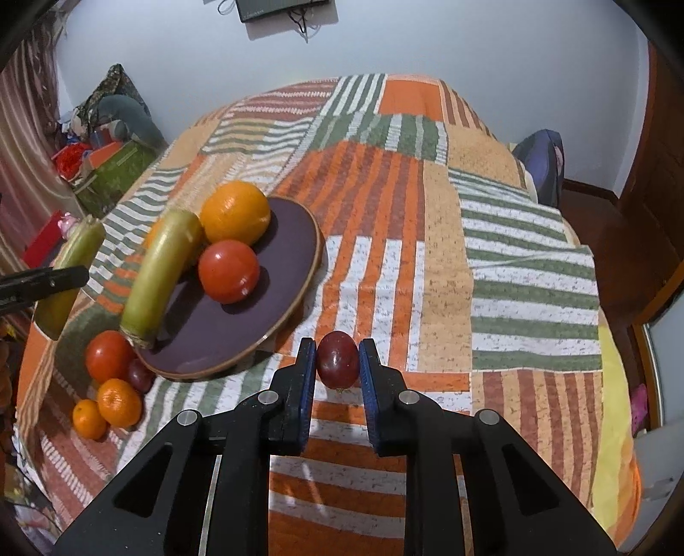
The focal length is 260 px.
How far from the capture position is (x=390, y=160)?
30.8 cm

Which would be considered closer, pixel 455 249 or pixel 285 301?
pixel 285 301

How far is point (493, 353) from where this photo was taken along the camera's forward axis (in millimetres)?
139

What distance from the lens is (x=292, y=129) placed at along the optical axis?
38.7cm

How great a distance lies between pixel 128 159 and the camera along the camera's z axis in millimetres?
1040

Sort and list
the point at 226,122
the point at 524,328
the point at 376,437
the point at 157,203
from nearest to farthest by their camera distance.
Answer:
the point at 376,437, the point at 524,328, the point at 157,203, the point at 226,122

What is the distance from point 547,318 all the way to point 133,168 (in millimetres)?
1755

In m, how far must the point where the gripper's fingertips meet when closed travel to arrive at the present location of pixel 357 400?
0.034

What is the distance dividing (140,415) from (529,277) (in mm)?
300

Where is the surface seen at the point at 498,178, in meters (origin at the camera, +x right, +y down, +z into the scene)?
(0.226, -0.145, 0.294)

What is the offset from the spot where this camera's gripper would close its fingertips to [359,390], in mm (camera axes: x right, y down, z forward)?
(13, 25, 14)

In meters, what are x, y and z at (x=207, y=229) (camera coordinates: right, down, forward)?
(-0.107, -0.046, 0.203)

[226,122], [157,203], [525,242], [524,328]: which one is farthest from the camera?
[226,122]

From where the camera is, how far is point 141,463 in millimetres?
42

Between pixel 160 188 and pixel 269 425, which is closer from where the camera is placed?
pixel 269 425

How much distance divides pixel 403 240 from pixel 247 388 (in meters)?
0.157

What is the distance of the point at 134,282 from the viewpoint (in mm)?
167

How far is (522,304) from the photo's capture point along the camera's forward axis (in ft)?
0.487

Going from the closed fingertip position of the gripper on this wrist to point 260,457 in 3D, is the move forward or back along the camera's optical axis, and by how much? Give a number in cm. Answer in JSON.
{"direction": "back", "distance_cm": 7.4}

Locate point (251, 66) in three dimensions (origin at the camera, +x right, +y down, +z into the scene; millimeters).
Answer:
(-395, -1031, 896)

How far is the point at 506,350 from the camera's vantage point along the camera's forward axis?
138 mm

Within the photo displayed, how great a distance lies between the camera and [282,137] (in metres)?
0.381

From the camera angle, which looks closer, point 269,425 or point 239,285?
point 269,425

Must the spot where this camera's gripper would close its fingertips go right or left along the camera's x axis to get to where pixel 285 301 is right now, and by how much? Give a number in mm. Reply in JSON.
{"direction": "left", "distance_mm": 32}

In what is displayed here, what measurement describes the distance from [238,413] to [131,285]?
0.920ft

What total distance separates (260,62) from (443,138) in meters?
1.123

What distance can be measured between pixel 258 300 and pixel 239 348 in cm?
4.5
